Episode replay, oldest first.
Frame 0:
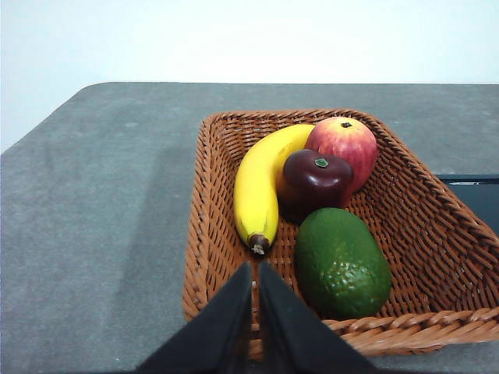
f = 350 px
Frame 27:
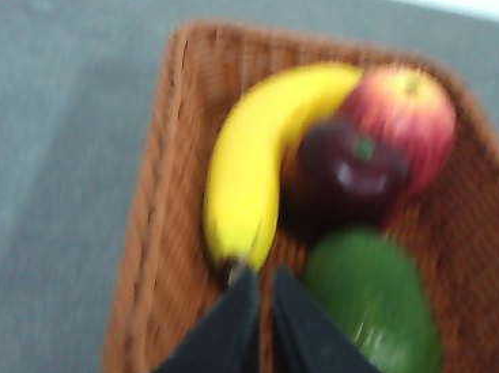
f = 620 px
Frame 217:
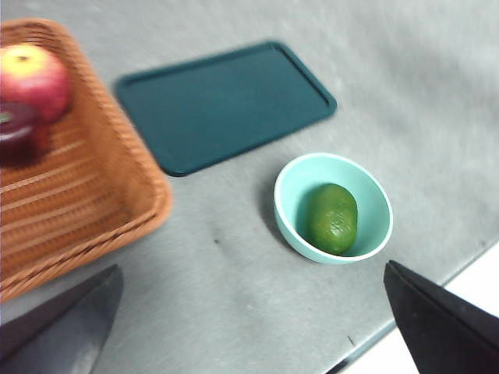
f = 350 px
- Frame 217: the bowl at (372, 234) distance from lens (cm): 35.5
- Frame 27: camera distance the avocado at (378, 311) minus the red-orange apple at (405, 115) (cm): -9.6
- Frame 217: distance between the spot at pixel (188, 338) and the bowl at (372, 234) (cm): 20.0
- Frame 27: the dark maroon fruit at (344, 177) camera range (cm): 28.9
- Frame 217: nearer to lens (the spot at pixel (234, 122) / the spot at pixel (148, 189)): spot at pixel (148, 189)
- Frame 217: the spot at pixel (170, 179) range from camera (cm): 38.9
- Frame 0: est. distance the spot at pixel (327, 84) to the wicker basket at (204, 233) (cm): 56.6
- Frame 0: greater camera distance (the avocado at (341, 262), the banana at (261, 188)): banana
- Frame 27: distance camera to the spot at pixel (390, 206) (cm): 29.6
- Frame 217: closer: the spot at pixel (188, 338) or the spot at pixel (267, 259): spot at pixel (188, 338)
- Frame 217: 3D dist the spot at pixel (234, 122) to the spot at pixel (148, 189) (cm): 17.1
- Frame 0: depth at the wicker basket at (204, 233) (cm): 22.3
